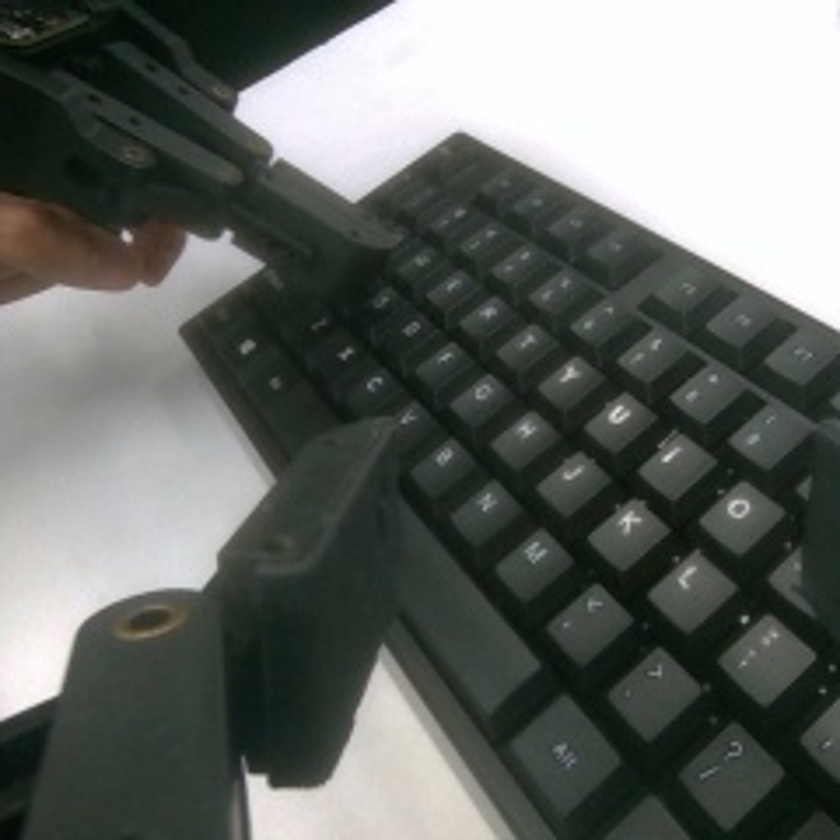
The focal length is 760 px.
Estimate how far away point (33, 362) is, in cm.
29.9
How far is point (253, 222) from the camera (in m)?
0.210
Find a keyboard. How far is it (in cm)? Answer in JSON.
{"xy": [603, 390], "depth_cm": 19.0}
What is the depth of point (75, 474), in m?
0.253
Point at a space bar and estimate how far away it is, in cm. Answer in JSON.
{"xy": [481, 656], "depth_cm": 15.7}
